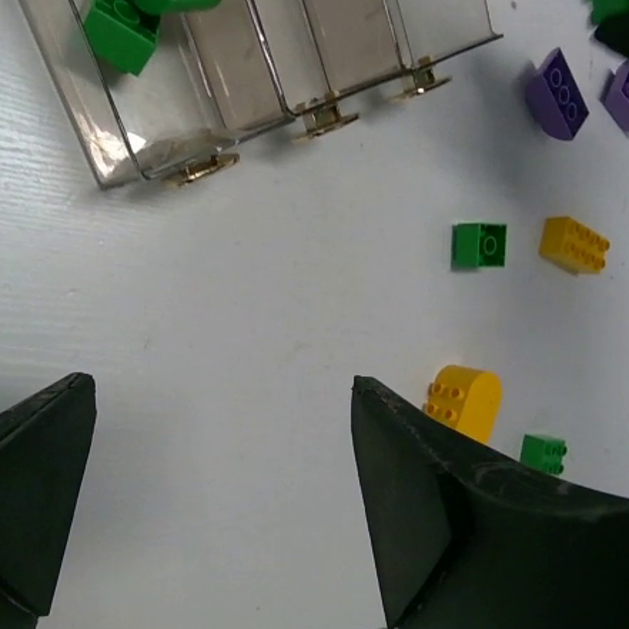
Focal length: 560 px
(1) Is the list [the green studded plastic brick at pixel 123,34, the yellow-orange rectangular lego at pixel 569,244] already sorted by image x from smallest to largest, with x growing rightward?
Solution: Yes.
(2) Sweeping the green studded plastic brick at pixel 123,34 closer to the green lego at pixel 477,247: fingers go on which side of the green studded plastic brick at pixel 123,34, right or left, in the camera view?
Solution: Left.
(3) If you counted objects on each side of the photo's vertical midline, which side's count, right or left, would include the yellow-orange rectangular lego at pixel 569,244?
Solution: Right.
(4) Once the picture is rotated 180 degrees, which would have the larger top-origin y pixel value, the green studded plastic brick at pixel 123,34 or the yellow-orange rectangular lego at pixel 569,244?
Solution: The green studded plastic brick.
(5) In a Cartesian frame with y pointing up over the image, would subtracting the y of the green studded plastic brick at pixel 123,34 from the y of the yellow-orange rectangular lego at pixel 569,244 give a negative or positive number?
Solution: Negative.
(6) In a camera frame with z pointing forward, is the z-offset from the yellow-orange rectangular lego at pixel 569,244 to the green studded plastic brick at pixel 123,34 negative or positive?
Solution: Negative.
